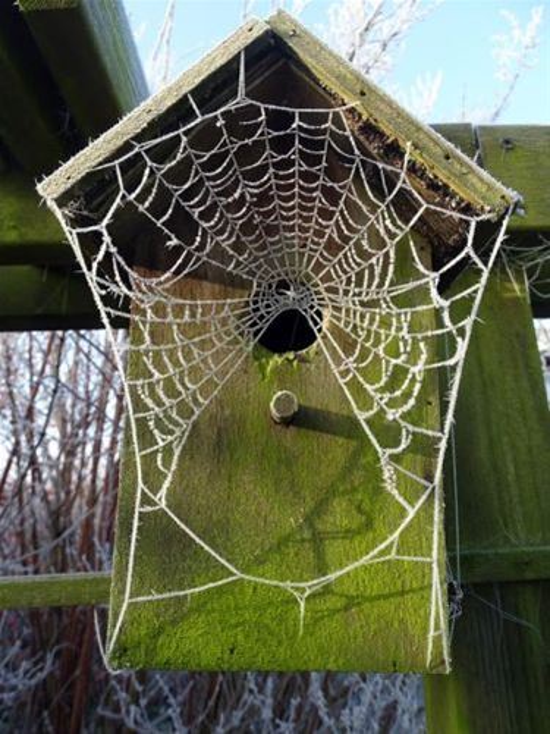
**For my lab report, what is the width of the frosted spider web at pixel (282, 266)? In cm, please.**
17.0cm

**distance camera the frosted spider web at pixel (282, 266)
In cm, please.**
43.6cm

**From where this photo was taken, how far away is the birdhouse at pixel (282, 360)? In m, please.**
0.420m

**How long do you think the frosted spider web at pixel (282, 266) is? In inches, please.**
10.2in

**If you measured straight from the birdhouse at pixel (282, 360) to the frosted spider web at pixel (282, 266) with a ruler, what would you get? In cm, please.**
4.4cm

